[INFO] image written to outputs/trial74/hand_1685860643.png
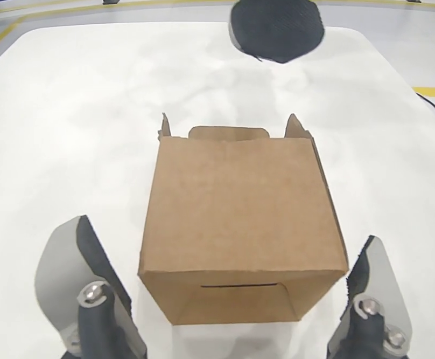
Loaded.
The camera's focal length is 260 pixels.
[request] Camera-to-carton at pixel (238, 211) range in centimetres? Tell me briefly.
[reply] I'd say 10.6 centimeters.
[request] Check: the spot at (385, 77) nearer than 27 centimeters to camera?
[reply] No
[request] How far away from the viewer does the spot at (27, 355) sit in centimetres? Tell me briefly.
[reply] About 13.8 centimeters from the camera.
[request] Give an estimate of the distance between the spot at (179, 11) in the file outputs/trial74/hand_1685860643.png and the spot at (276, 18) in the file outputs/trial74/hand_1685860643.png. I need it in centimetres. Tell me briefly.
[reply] Roughly 266.7 centimeters.
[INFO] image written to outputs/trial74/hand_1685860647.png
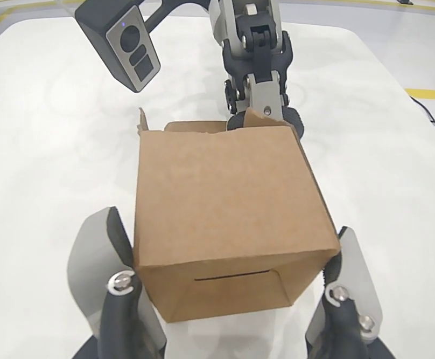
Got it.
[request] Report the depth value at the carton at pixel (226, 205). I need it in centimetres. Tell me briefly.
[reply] Somewhere near 10.9 centimeters.
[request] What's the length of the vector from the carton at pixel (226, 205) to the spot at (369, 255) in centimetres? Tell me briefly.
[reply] Best guess: 13.7 centimeters.
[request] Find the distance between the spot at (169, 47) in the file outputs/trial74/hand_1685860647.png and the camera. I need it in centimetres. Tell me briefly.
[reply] 40.4 centimeters or so.
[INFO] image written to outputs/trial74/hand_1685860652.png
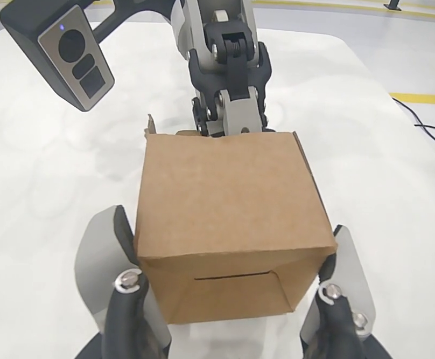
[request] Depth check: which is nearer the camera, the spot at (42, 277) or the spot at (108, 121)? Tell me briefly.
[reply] The closer one is the spot at (42, 277).
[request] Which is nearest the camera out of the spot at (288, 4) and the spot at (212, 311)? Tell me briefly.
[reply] The spot at (212, 311) sits closer.
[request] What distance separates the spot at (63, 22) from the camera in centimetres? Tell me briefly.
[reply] 14.6 centimeters.
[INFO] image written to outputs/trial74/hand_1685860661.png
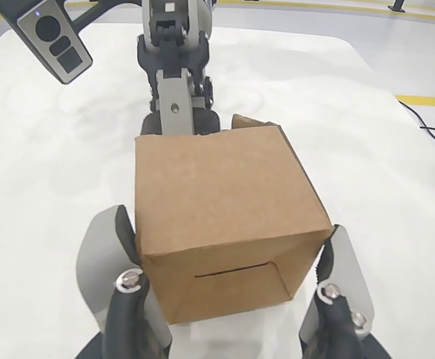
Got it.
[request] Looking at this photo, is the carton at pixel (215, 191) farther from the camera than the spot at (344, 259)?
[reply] Yes
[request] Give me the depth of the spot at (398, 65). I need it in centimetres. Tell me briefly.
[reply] Estimated at 185.5 centimeters.
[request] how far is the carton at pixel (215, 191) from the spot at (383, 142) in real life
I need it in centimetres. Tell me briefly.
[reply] ~26.0 centimeters
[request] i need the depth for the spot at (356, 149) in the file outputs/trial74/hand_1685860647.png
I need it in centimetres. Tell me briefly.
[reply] About 26.2 centimeters from the camera.
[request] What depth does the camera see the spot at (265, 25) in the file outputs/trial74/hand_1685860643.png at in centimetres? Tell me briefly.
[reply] That's 17.4 centimeters.
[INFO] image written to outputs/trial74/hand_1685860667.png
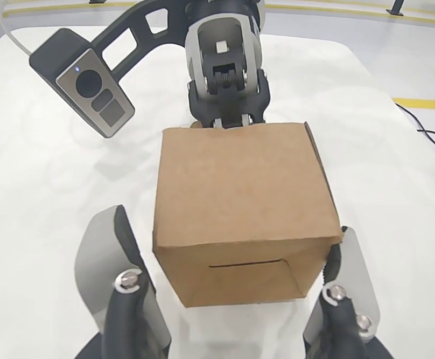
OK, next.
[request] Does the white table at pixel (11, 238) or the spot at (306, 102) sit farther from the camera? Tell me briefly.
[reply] The spot at (306, 102).
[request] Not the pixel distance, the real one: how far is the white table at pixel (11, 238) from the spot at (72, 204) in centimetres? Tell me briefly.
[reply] roughly 4.9 centimeters
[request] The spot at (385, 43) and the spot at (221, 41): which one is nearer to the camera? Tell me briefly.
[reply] The nearer one is the spot at (221, 41).
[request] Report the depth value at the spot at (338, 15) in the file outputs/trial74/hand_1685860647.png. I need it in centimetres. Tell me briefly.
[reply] Looks like 234.1 centimeters.
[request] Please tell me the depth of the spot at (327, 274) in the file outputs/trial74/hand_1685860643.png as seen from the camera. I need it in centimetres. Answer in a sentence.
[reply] The camera is 9.1 centimeters from the spot at (327, 274) in the file outputs/trial74/hand_1685860643.png.
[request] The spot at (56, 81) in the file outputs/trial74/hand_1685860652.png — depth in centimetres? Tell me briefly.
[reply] I'd estimate 16.7 centimeters.
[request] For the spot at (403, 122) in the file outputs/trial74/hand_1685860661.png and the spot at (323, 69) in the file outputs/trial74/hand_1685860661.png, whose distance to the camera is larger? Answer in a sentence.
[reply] The spot at (323, 69) in the file outputs/trial74/hand_1685860661.png, it's more distant.
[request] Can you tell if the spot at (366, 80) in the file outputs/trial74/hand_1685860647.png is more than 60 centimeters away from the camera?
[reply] No
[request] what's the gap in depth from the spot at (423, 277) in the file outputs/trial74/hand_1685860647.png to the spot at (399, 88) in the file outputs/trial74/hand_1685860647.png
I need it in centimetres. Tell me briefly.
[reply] 18.7 centimeters farther.
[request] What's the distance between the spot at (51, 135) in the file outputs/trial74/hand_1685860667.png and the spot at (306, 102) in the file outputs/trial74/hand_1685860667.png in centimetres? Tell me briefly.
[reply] My estimate is 29.7 centimeters.
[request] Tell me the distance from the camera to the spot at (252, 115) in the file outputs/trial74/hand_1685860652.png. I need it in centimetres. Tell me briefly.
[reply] Estimated at 15.3 centimeters.
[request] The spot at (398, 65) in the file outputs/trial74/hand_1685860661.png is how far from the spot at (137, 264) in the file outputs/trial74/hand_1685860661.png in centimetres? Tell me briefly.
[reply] 235.4 centimeters or so.
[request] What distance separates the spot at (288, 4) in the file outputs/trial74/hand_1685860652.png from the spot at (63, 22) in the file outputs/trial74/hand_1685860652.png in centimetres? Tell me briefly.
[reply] The distance is about 303.8 centimeters.
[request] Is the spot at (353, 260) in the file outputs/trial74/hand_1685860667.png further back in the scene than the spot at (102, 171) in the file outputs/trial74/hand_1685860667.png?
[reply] No
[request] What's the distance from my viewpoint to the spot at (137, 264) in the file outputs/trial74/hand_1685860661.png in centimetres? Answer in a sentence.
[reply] The camera is 9.1 centimeters from the spot at (137, 264) in the file outputs/trial74/hand_1685860661.png.
